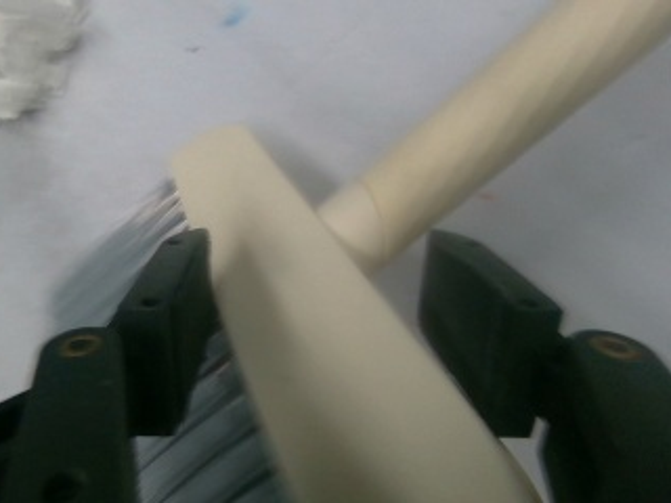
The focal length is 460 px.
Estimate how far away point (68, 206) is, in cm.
19.5
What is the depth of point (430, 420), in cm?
6.8
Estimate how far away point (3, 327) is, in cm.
18.8
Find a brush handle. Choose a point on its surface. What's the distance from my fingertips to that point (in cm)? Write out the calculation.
Where the fingertips would meet: at (316, 286), depth ≈ 11.2 cm
Brush handle: at (590, 36), depth ≈ 10.1 cm
Forward = object depth − fingertip depth = 10.1 − 11.2 = -1.1 cm
Right of the fingertips ≈ 6.1 cm
Down from the fingertips ≈ -5.7 cm
Total distance = √(forward² + right² + down²) = √((-1.1)² + 6.1² + (-5.7)²) = 8.4 cm
